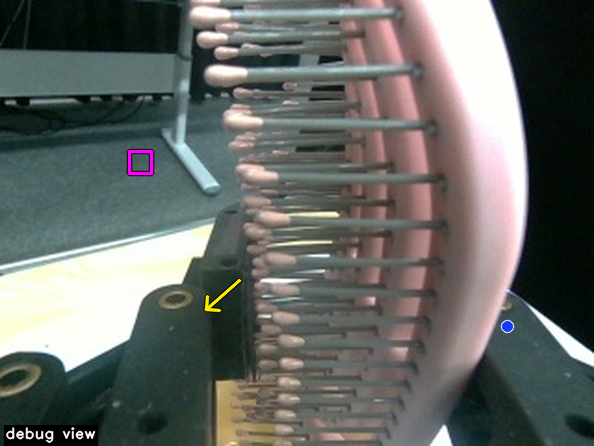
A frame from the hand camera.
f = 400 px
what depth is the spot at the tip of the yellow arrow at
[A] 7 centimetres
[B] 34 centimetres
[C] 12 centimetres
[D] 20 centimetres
[A]

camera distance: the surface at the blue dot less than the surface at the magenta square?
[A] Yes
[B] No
[A]

